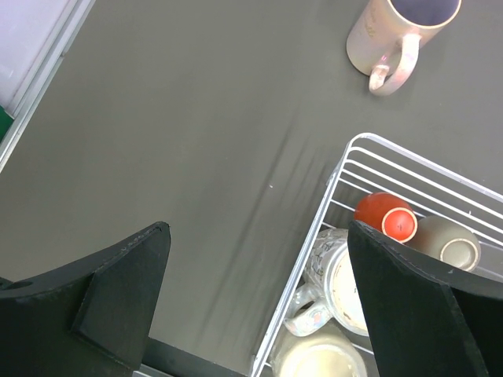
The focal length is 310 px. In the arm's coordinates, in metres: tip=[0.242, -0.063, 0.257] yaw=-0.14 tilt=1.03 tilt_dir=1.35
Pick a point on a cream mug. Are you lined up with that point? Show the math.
Cream mug: pixel (391, 29)
Going straight down, the gripper lands at: (236, 234)
Offset right in the picture ≈ 0.165 m
Offset up in the picture ≈ 0.221 m
Picture right, in the arm's axes = (cos(yaw), sin(yaw)) = (cos(-0.14), sin(-0.14)) = (0.990, -0.140)
Picture up, in the arm's axes = (-sin(yaw), cos(yaw)) = (0.140, 0.990)
Move = offset right × picture right + offset up × picture up = 0.165 × (0.990, -0.140) + 0.221 × (0.140, 0.990) = (0.194, 0.196) m
Goal = tip + move = (0.242, -0.063) + (0.194, 0.196) = (0.436, 0.133) m
Length of the move = √(0.194² + 0.196²) = 0.276 m
Lined up (within 0.02 m)? 0.276 ≥ 0.02, so no
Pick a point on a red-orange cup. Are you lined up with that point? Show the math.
Red-orange cup: pixel (388, 214)
Going straight down, the gripper lands at: (236, 234)
Offset right in the picture ≈ 0.159 m
Offset up in the picture ≈ 0.020 m
Picture right, in the arm's axes = (cos(yaw), sin(yaw)) = (cos(-0.14), sin(-0.14)) = (0.990, -0.140)
Picture up, in the arm's axes = (-sin(yaw), cos(yaw)) = (0.140, 0.990)
Move = offset right × picture right + offset up × picture up = 0.159 × (0.990, -0.140) + 0.020 × (0.140, 0.990) = (0.160, -0.002) m
Goal = tip + move = (0.242, -0.063) + (0.160, -0.002) = (0.402, -0.065) m
Length of the move = √(0.160² + (-0.002)²) = 0.160 m
Lined up (within 0.02 m)? 0.160 ≥ 0.02, so no
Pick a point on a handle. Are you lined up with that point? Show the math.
Handle: pixel (302, 323)
Going straight down, the gripper lands at: (236, 234)
Offset right in the picture ≈ 0.056 m
Offset up in the picture ≈ -0.081 m
Picture right, in the arm's axes = (cos(yaw), sin(yaw)) = (cos(-0.14), sin(-0.14)) = (0.990, -0.140)
Picture up, in the arm's axes = (-sin(yaw), cos(yaw)) = (0.140, 0.990)
Move = offset right × picture right + offset up × picture up = 0.056 × (0.990, -0.140) + (-0.081) × (0.140, 0.990) = (0.044, -0.088) m
Goal = tip + move = (0.242, -0.063) + (0.044, -0.088) = (0.286, -0.151) m
Length of the move = √(0.044² + (-0.088)²) = 0.098 m
Lined up (within 0.02 m)? 0.098 ≥ 0.02, so no
